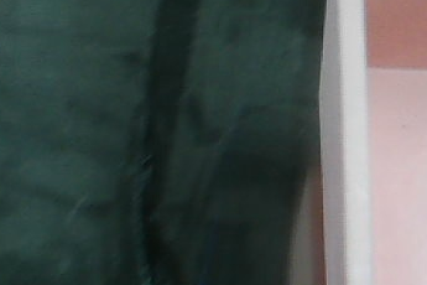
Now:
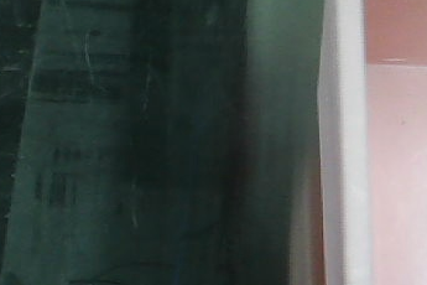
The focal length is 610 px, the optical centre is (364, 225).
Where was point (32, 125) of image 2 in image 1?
out of view
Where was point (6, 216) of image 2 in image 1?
[189, 47]
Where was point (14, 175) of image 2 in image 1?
[196, 14]
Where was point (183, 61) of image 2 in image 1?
out of view
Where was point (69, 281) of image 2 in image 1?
[241, 107]
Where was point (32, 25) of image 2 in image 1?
out of view
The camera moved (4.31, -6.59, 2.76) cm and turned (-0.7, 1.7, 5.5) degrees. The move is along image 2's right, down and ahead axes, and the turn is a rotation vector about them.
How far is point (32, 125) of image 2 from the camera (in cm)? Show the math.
Match in image 1: out of view, so can't triangulate
Estimated depth ≈ 23.4 cm
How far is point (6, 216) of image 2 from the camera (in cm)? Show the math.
Match in image 1: (189, 47)
Lens distortion: small
With the camera's turn undone = (189, 47) rotated by (0.7, -1.7, -5.5) degrees = (152, 56)
Parallax in y = 56 - 216 = -160 px
Pixels from centre = 56 - 225 = -169 px
Depth = (focal length · move down - pixels from centre · move ahead) / parallax = (610 · (-6.59) - (-169) · 2.76) / (-160) = (-4019.9 - (-466.44)) / (-160) = -3553.46 / (-160) = 22.2 cm
